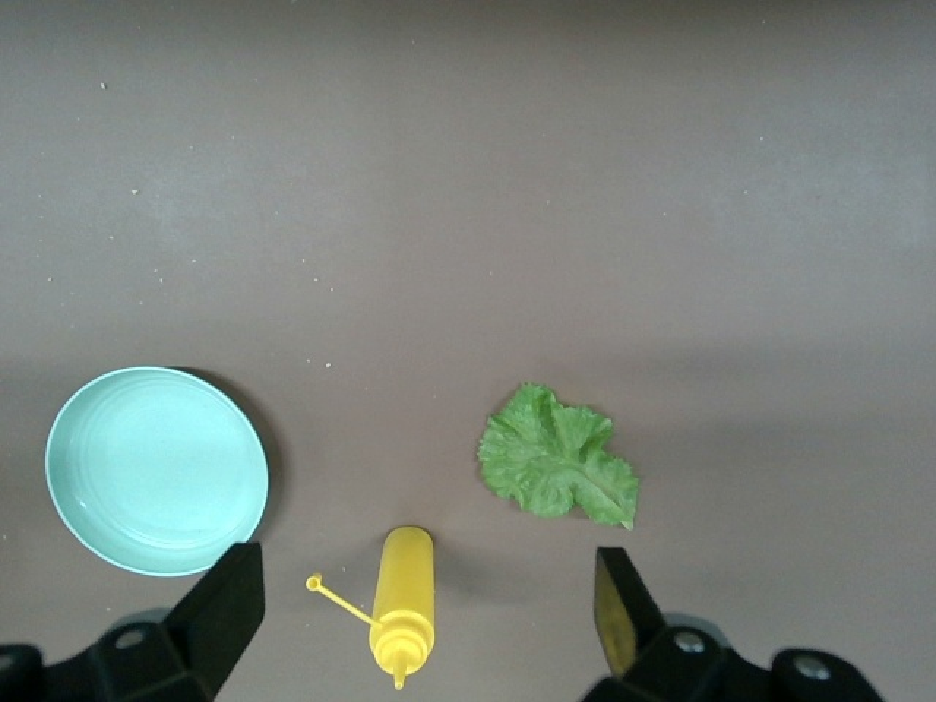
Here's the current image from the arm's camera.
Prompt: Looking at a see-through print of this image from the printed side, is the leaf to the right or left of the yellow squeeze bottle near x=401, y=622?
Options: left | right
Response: right

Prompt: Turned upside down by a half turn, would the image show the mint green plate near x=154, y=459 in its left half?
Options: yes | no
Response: no

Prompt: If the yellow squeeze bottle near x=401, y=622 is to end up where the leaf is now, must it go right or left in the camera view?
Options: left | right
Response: right

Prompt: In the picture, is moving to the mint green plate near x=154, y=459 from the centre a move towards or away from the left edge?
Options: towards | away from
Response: towards

